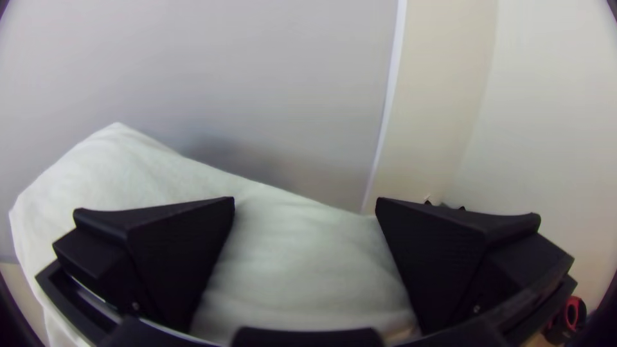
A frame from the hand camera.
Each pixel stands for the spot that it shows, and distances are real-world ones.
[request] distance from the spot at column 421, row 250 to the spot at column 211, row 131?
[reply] 30 centimeters.
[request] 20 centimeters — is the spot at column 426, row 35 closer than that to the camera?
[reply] No.
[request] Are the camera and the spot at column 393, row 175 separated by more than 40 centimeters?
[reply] Yes.
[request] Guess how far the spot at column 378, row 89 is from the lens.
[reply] 45 centimeters.
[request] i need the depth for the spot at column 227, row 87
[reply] 28 centimeters.
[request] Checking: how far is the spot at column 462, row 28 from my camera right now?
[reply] 45 centimeters.
